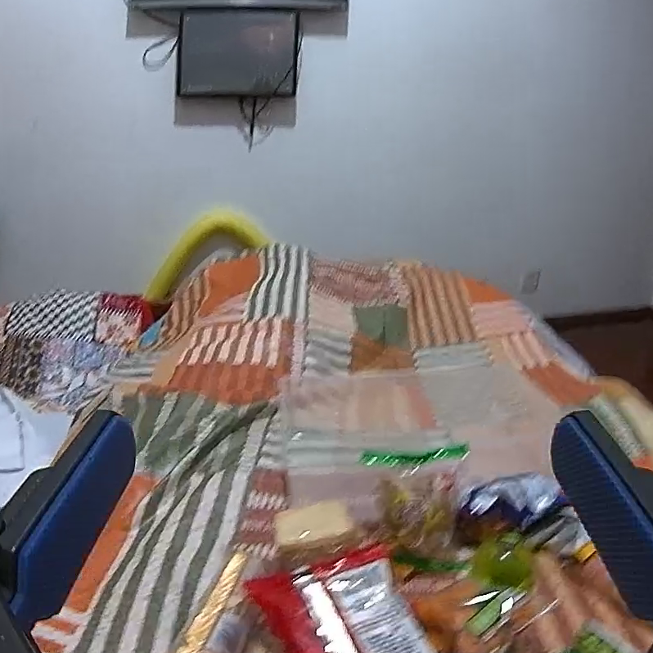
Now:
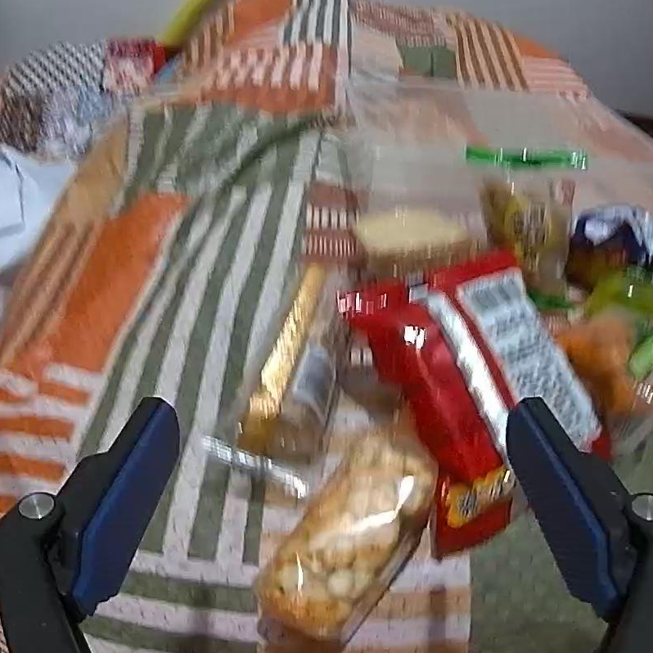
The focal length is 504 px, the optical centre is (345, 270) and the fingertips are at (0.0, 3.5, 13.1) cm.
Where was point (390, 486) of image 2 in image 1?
out of view
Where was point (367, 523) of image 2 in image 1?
out of view
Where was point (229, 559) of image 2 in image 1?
out of view
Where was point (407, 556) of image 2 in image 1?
out of view
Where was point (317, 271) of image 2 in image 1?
[241, 555]
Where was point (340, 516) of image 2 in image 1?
out of view
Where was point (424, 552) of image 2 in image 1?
out of view
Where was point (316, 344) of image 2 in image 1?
[230, 611]
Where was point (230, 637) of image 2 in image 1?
out of view
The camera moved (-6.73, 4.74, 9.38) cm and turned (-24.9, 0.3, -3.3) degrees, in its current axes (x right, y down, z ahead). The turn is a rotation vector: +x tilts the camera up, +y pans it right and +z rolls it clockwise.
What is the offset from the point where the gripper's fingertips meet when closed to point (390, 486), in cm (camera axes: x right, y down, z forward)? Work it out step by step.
Same point in image 1: out of view, so can't triangulate
Estimated depth ≈ 15.7 cm
Right of the camera ≈ 1.5 cm
Down from the camera ≈ 7.2 cm
From the fingertips = (right, down, depth) − fingertips = (1.5, 7.2, 15.7) − (0.0, 3.5, 13.1) = (1.5, 3.7, 2.6) cm
Is that point where the fingertips would close? no
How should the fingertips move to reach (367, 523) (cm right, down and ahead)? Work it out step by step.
Same point in image 1: out of view, so can't triangulate
Estimated depth ≈ 14.8 cm
Right of the camera ≈ 0.7 cm
Down from the camera ≈ 8.2 cm
From the fingertips = (right, down, depth) − fingertips = (0.7, 8.2, 14.8) − (0.0, 3.5, 13.1) = (0.7, 4.7, 1.7) cm
Is that point where the fingertips would close? no
